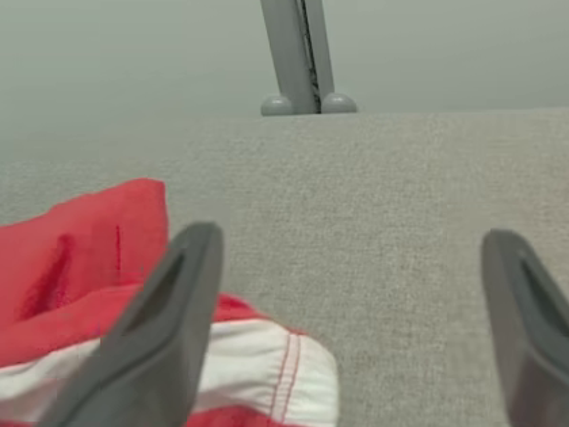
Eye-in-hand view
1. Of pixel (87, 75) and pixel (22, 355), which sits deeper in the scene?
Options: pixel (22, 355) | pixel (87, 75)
pixel (87, 75)
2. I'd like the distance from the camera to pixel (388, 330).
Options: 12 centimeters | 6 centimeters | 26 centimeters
26 centimeters
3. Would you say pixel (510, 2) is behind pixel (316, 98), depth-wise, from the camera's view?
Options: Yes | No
No
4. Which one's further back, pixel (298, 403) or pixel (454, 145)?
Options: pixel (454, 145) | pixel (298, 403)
pixel (454, 145)
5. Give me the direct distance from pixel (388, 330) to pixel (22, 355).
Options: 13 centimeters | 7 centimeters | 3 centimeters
13 centimeters
